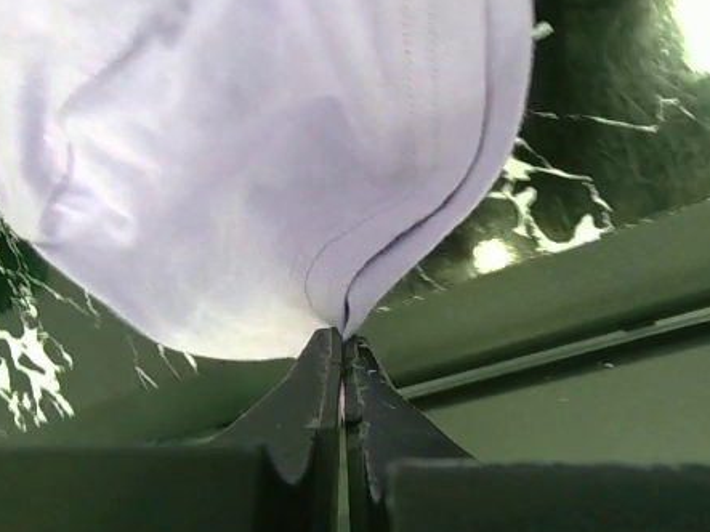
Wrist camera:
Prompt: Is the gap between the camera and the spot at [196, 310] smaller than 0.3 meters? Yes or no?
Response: Yes.

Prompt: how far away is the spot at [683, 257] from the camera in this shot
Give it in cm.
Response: Roughly 18.9 centimeters from the viewpoint.

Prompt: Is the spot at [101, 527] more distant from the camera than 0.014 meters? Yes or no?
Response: Yes.

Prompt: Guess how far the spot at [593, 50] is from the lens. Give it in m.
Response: The spot at [593, 50] sits about 0.176 meters away.

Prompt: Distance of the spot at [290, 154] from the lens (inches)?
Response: Looks like 8.1 inches.

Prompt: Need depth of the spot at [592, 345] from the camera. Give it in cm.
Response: About 20.9 centimeters.

